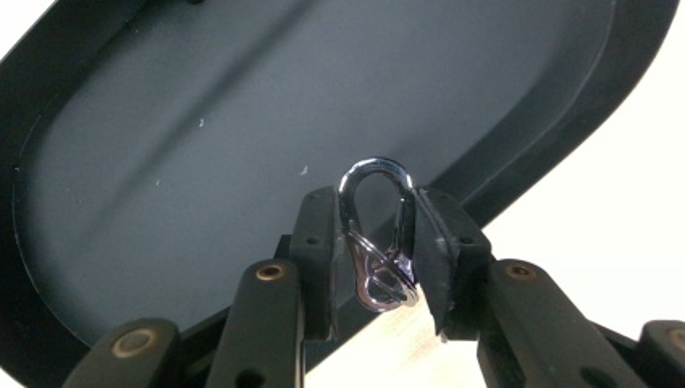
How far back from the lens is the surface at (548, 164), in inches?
5.1
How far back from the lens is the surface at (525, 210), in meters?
0.154
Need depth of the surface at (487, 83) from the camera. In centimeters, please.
14.8
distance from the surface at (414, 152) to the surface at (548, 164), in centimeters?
5.1
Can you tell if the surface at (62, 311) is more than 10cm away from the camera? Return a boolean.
True
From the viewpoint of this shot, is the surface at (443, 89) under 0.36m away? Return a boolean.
True
